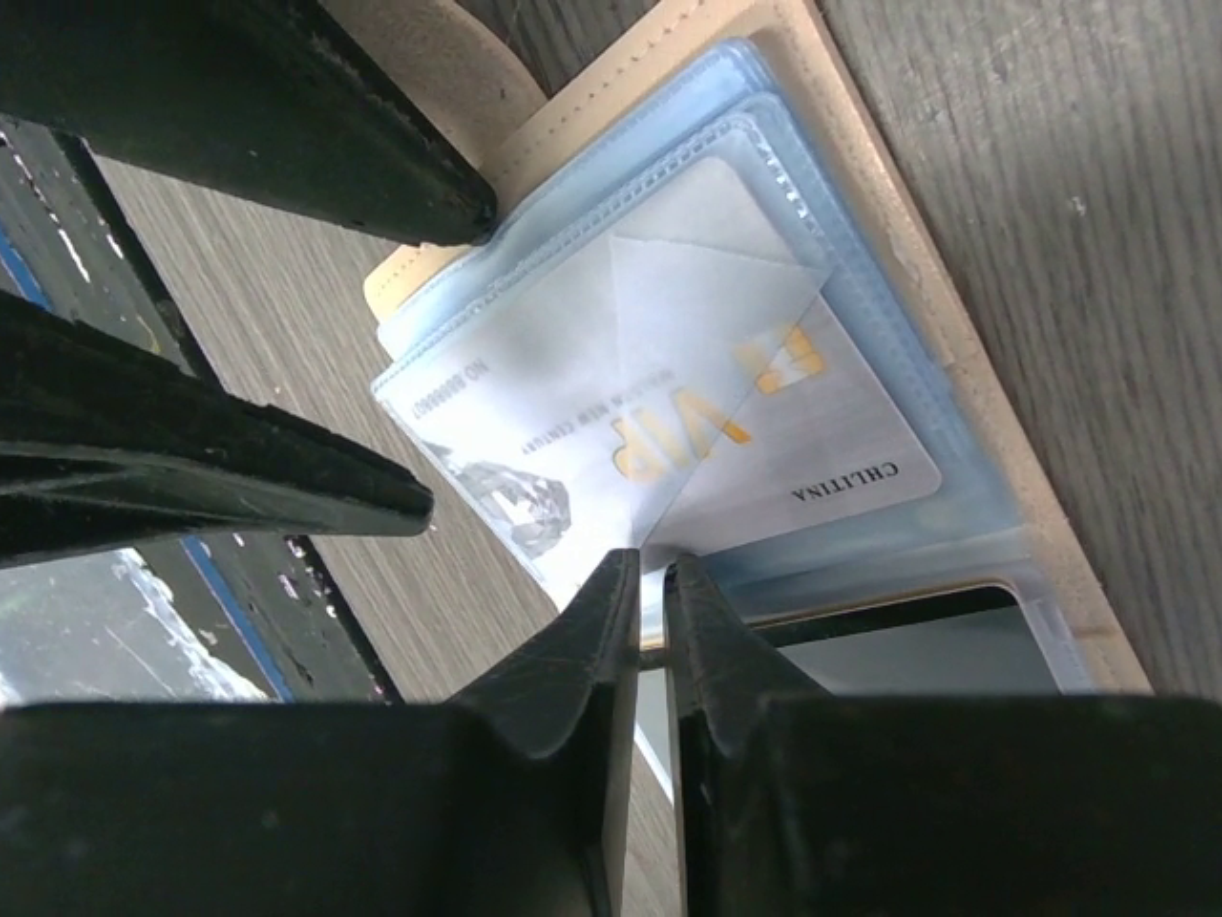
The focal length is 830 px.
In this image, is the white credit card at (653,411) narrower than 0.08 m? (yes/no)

yes

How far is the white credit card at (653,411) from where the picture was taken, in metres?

0.130 m

